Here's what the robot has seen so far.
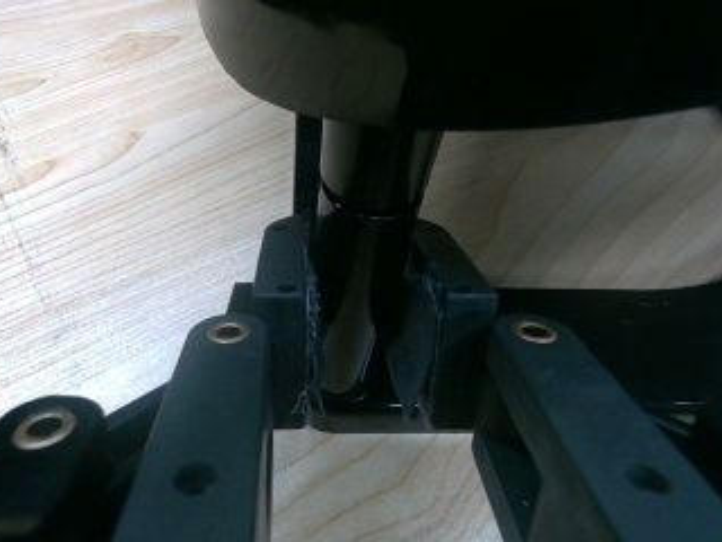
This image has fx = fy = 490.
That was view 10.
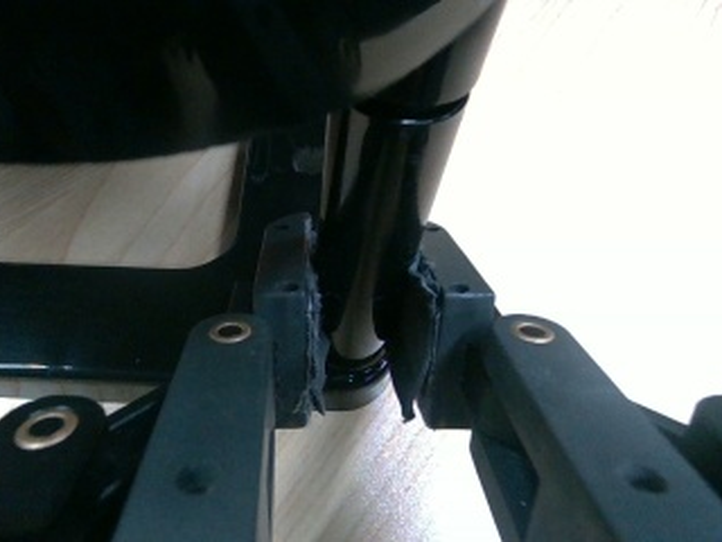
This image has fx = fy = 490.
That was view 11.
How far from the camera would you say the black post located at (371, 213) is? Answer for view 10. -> 8.3 cm
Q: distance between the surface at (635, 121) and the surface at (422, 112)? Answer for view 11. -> 15.3 cm
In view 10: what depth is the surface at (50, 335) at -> 13.5 cm
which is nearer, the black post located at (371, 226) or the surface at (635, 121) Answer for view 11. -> the black post located at (371, 226)
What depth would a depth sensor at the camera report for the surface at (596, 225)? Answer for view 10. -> 18.7 cm
